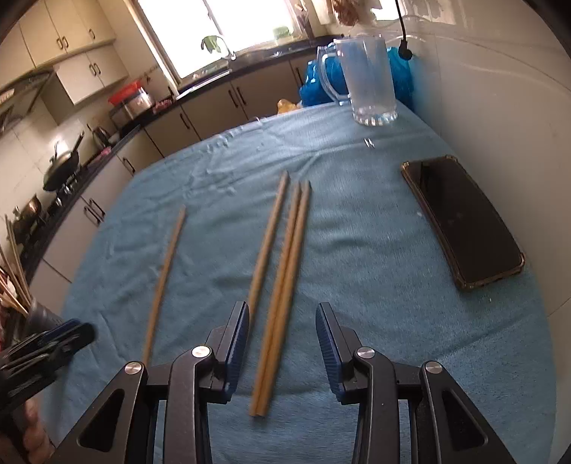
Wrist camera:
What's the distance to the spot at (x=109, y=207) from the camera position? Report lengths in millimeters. Approx. 1020 millimeters
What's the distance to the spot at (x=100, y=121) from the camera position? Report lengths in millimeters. Approx. 1363 millimeters
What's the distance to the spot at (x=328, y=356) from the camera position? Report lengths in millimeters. Approx. 83 millimeters
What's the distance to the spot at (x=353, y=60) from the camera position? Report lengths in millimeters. Approx. 272 millimeters
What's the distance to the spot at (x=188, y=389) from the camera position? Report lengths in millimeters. Approx. 53 millimeters
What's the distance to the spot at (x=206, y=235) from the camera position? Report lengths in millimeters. Approx. 271 millimeters
